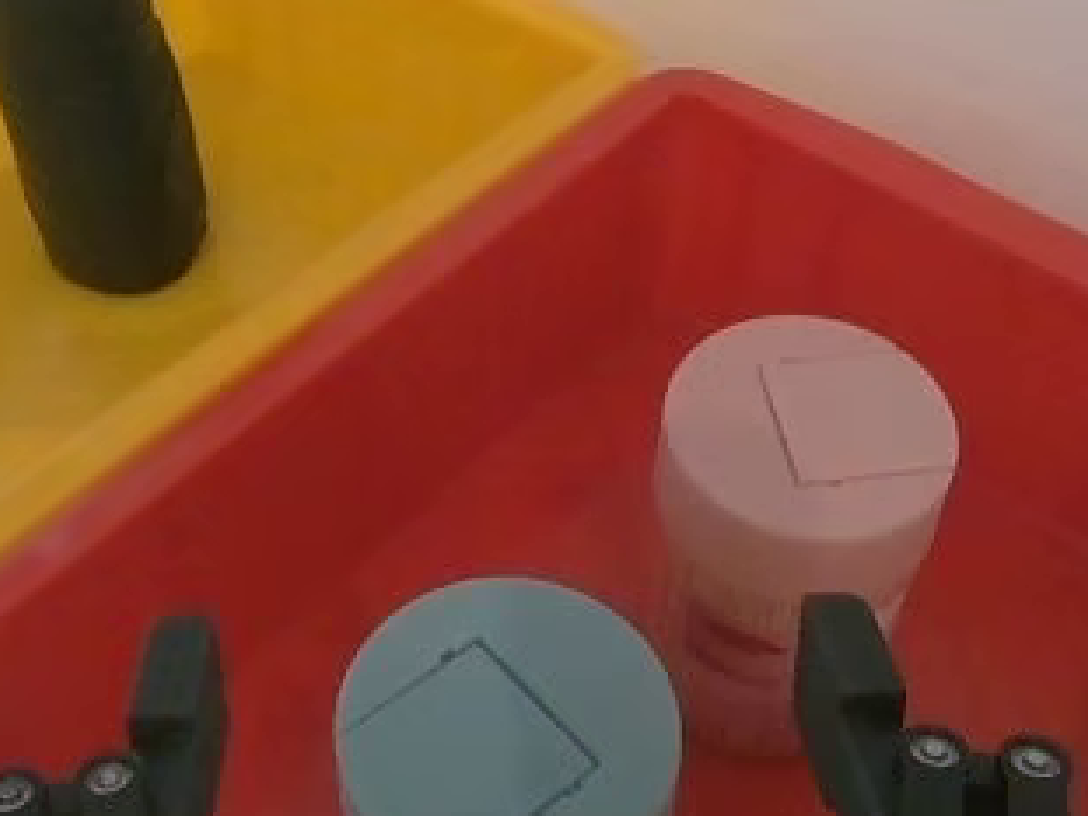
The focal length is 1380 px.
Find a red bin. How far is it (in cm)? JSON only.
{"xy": [1005, 215], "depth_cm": 29.6}
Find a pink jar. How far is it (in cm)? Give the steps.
Pixel: (802, 513)
Opposite edges: (666, 534), (935, 534)
Size in pixels = 935 − 666 = 269 px
True size ≈ 4.5 cm
Depth = focal length × true size ÷ size in pixels = 1380 × 4.5 ÷ 269 = 23.1 cm
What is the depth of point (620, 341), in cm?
35.7
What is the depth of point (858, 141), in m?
0.313
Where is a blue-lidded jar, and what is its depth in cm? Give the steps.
Pixel: (505, 761)
Opposite edges: (337, 757), (680, 749)
Size in pixels = √((680 − 337)² + (757 − 749)²) = 343 px
True size ≈ 4.8 cm
Depth = focal length × true size ÷ size in pixels = 1380 × 4.8 ÷ 343 = 19.3 cm
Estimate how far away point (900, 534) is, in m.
0.225
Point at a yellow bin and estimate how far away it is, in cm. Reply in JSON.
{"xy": [379, 22], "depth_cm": 38.3}
